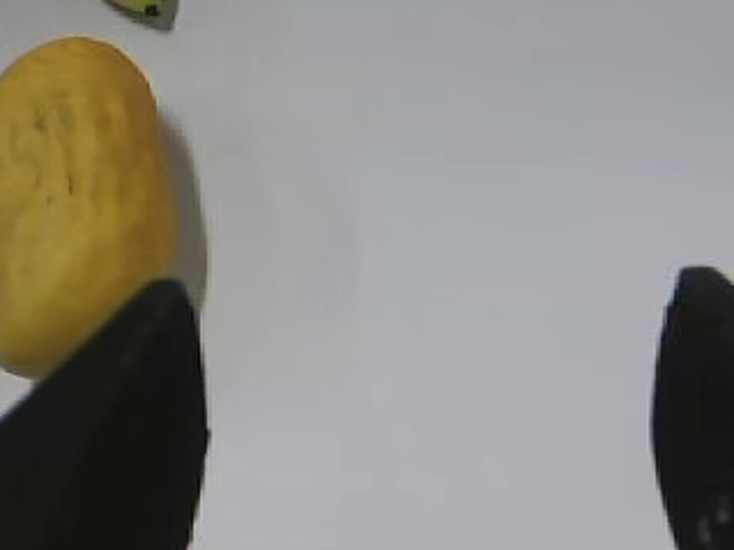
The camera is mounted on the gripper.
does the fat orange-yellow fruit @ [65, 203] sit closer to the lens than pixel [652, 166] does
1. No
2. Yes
2
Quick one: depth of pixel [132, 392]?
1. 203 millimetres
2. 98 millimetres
2
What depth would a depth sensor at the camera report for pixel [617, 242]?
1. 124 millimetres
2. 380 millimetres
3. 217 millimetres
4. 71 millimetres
2
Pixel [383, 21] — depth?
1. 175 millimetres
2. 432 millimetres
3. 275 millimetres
2
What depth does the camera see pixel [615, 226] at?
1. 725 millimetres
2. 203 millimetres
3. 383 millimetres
3
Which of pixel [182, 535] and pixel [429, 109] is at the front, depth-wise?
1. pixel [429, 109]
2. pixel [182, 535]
2
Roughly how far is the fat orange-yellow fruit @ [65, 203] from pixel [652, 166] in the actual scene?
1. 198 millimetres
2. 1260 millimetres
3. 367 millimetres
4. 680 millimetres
1
